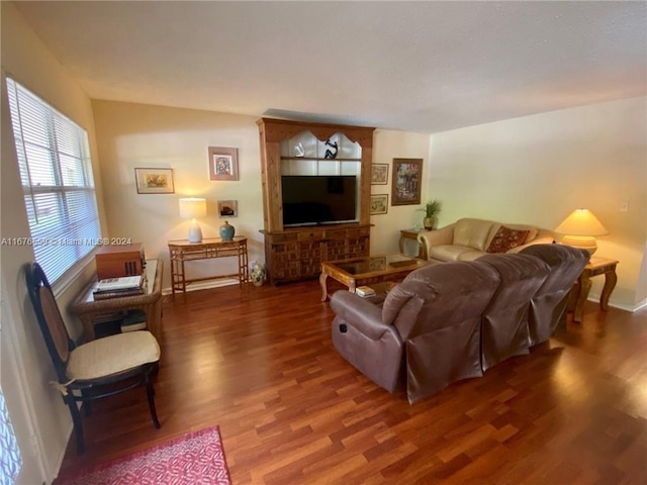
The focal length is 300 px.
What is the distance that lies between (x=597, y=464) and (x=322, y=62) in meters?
3.00

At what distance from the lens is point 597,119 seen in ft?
11.3

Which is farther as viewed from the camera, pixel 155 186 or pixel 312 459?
pixel 155 186

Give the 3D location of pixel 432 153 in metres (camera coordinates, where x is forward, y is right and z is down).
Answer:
(5.61, 2.06, -1.70)

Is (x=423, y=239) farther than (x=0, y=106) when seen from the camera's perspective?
Yes

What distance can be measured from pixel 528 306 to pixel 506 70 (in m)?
1.93

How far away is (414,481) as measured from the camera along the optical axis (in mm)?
1461

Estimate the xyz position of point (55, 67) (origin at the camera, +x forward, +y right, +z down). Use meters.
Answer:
(2.21, -2.01, -1.31)

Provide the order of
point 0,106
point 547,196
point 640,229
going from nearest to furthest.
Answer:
point 0,106 → point 640,229 → point 547,196

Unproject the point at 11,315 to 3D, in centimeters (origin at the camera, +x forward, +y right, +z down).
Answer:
(130, -138, 32)

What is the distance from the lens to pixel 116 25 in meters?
1.76

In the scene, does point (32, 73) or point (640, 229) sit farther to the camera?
point (640, 229)

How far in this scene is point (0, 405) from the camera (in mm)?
1073

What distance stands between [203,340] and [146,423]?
976mm

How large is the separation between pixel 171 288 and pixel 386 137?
4145 mm

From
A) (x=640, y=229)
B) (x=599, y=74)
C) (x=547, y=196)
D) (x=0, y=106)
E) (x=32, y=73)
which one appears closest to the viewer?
(x=0, y=106)

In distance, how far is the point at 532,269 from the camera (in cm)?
205

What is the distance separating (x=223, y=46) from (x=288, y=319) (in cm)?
248

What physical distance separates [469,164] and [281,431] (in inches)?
190

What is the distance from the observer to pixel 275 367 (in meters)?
2.38

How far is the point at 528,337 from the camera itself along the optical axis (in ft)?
8.24

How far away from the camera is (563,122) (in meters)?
3.73

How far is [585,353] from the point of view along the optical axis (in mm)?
2551
